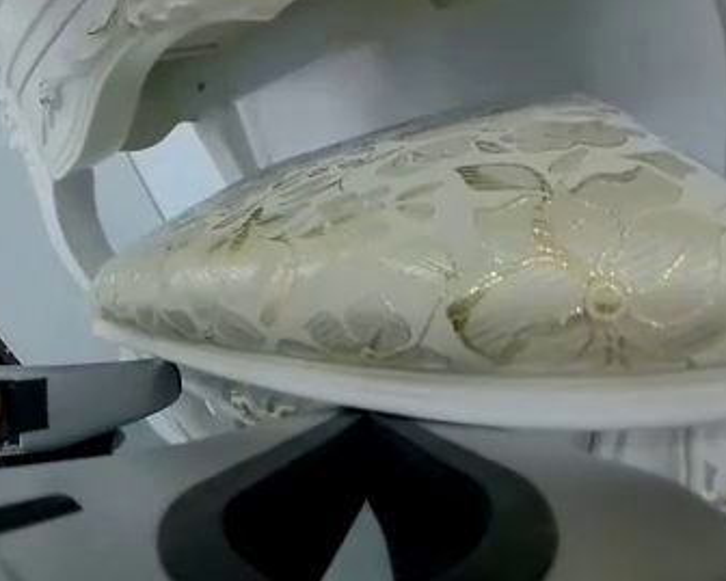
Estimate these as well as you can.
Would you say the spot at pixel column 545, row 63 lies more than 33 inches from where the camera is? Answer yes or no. No.
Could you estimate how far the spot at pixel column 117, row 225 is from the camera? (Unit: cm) Approx. 86.3 centimetres.
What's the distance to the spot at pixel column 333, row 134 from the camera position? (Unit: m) Approx. 0.588 metres.
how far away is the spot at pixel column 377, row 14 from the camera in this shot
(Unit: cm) Approx. 39.3 centimetres.
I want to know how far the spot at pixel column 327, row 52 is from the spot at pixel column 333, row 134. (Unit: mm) Approx. 159 millimetres.
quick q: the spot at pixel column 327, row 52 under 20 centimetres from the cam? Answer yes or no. No.
